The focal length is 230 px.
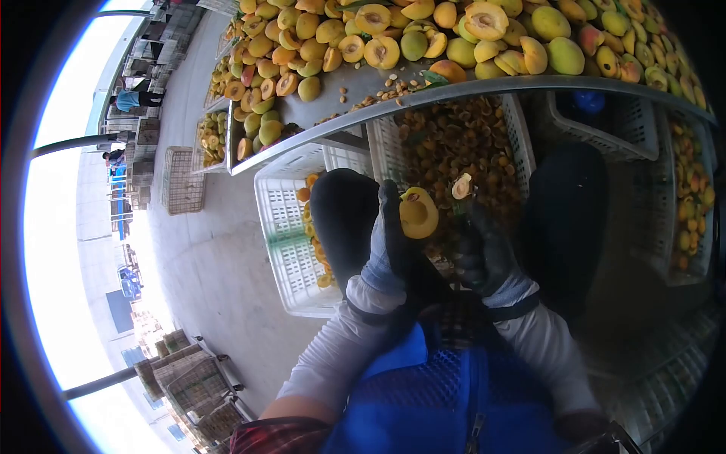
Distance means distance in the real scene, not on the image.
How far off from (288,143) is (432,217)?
324 mm

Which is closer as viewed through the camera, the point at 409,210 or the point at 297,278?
the point at 409,210

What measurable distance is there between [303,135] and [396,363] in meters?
0.411

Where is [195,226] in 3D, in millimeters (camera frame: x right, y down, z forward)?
(-1840, -41, 1788)

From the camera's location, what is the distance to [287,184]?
35.14 inches

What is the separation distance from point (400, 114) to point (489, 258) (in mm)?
580

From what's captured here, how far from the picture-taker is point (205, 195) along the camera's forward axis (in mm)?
1558

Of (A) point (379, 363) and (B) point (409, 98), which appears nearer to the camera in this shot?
(A) point (379, 363)

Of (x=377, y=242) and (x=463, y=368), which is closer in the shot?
(x=463, y=368)

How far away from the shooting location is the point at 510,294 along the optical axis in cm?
24.3

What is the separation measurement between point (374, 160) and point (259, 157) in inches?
10.80

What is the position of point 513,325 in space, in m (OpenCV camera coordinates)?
(0.176, 0.124, 0.249)

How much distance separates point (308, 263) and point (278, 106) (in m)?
0.620

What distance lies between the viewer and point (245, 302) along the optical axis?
4.544ft

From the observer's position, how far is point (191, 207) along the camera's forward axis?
4.959ft

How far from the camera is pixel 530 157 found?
1.274ft

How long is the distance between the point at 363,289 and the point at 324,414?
0.170 metres

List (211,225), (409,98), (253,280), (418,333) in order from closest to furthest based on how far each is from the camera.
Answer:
(418,333) → (409,98) → (253,280) → (211,225)

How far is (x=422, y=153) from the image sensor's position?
0.667m

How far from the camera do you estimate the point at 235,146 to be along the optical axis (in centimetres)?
53.2

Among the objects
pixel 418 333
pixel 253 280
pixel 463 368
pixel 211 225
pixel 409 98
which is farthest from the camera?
pixel 211 225

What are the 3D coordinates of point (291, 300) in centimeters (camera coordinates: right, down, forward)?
(-32.8, 26.0, 79.9)

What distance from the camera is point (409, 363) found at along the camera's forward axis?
23.9 centimetres
